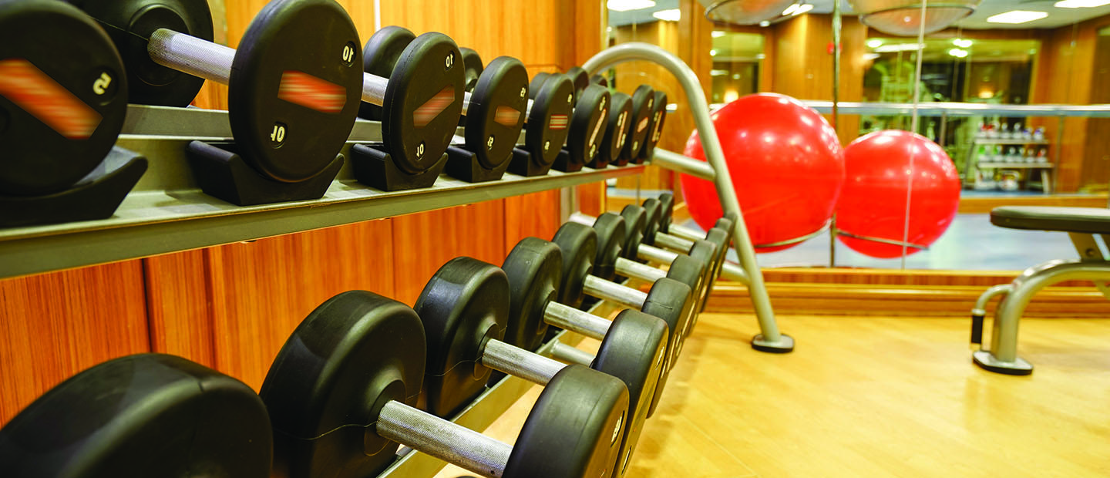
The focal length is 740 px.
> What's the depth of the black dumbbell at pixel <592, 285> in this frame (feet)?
4.9 feet
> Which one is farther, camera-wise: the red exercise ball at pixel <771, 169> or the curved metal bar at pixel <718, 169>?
The red exercise ball
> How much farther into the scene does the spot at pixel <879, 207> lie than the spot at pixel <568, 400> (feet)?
6.9 feet
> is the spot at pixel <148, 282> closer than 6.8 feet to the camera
Yes
